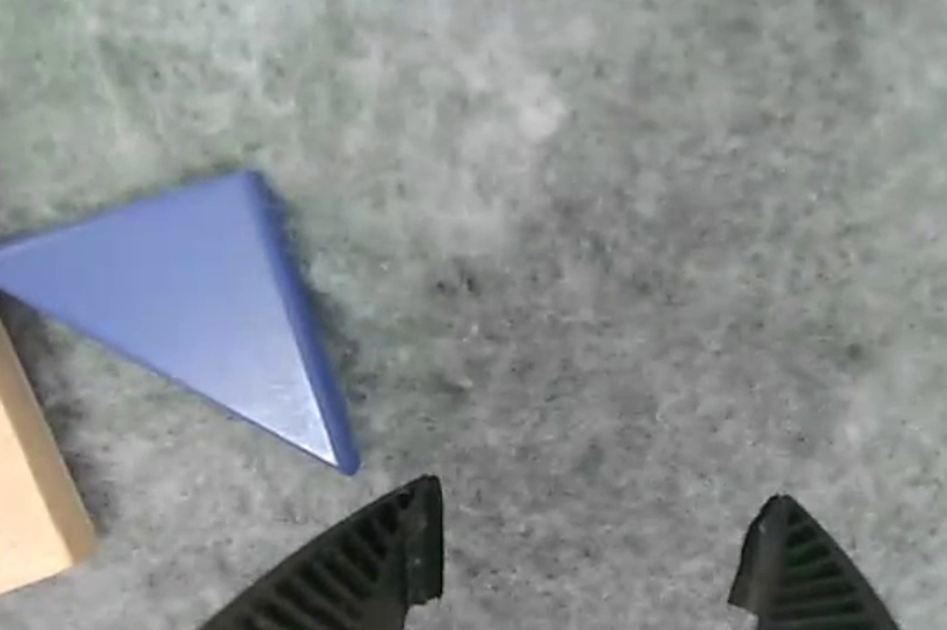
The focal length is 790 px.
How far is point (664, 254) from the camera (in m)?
0.13
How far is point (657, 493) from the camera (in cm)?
13.6
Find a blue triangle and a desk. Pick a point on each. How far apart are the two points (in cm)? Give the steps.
Blue triangle: pixel (201, 317), depth ≈ 12.2 cm
Desk: pixel (617, 221), depth ≈ 12.9 cm
Offset in the image plane ≈ 6.7 cm
Depth offset = 12.9 - 12.2 = 0.7 cm
Straight-line distance = √(offset in the image plane² + depth offset²) = √(6.7² + 0.7²) = 6.7 cm
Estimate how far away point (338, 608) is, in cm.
9.8
